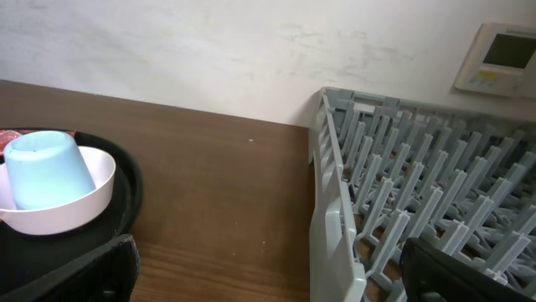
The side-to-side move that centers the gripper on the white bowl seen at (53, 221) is 21 centimetres to the left.
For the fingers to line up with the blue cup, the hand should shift 21 centimetres to the left.
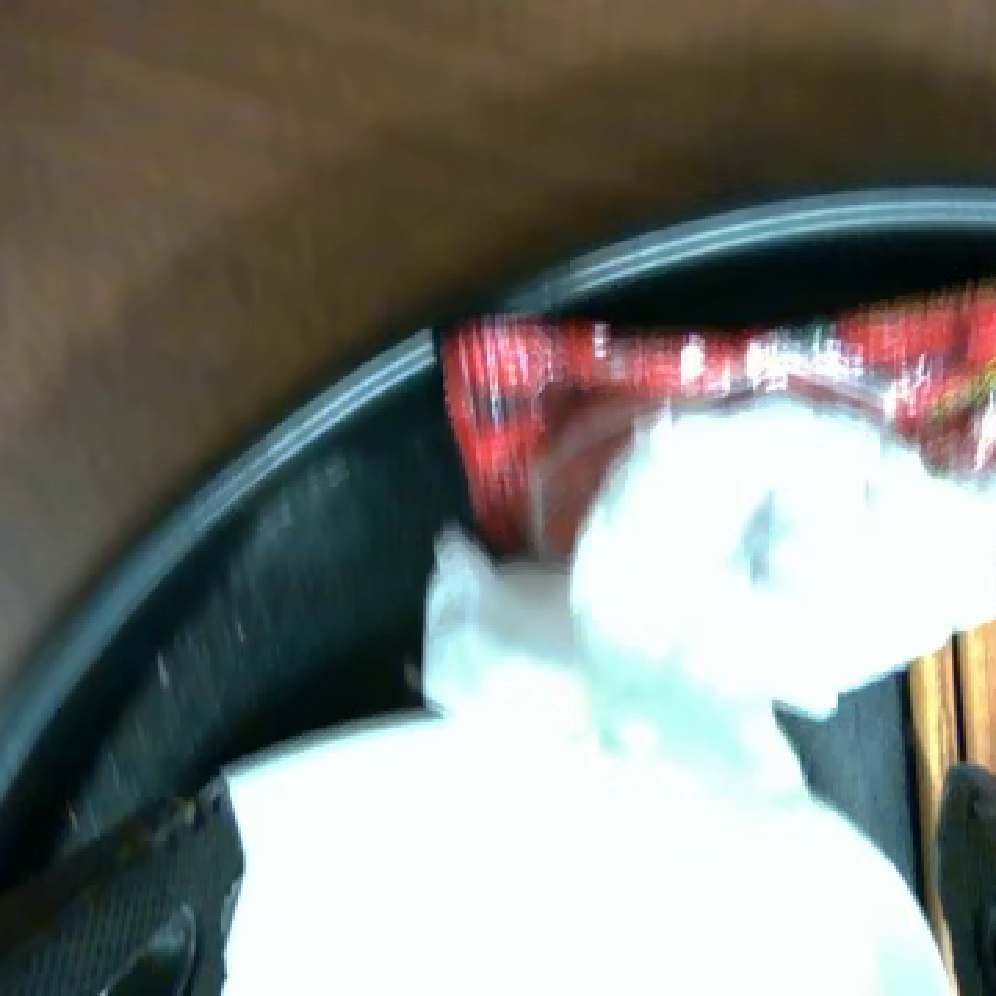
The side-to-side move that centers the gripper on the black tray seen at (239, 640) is 6 centimetres to the left.
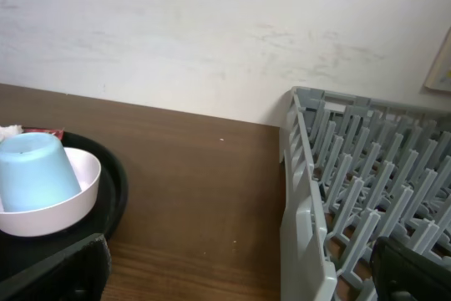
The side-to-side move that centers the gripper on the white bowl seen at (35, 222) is 20 centimetres to the left.
